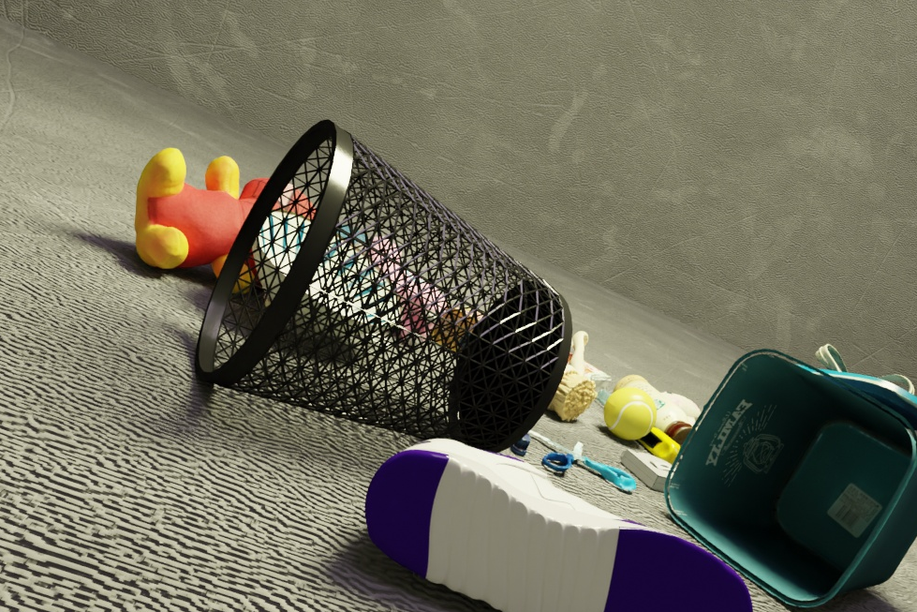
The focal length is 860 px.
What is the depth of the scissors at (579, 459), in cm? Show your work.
Edges: (533, 430), (630, 493)
Real span across the view ≈ 11.7 cm
Span in the image = √((630 − 533)² + (493 − 430)²) = 116 px
Depth = focal length × real span ÷ span in the image = 860 × 11.7 ÷ 116 = 86.7 cm
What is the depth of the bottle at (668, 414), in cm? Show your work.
Edges: (620, 378), (691, 428)
Real span across the view ≈ 11.5 cm
Span in the image = √((691 − 620)² + (428 − 378)²) = 87 px
Depth = focal length × real span ÷ span in the image = 860 × 11.5 ÷ 87 = 113.7 cm
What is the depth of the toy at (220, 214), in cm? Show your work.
Edges: (146, 164), (311, 216)
Real span across the view ≈ 18.6 cm
Span in the image = √((311 − 146)² + (216 − 164)²) = 173 px
Depth = focal length × real span ÷ span in the image = 860 × 18.6 ÷ 173 = 92.5 cm
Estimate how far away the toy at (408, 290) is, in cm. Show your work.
Edges: (378, 235), (421, 340)
Real span across the view ≈ 14.0 cm
Span in the image = √((421 − 378)² + (340 − 235)²) = 113 px
Depth = focal length × real span ÷ span in the image = 860 × 14.0 ÷ 113 = 106.5 cm
